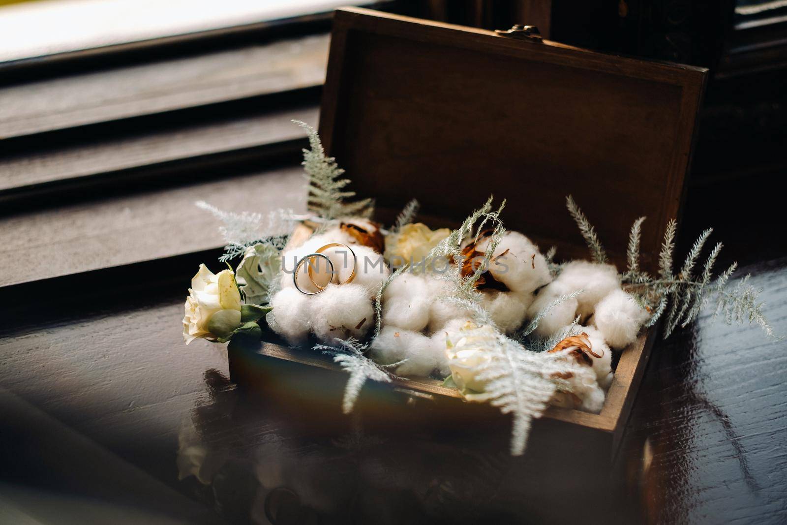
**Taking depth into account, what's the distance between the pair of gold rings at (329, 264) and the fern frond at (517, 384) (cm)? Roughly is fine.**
10cm

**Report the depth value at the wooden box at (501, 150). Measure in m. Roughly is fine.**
0.54m

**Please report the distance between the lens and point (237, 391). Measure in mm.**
474mm

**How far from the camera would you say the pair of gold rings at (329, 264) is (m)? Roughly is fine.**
0.47m

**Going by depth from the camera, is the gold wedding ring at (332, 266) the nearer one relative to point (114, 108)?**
yes

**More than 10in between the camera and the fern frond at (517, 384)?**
yes

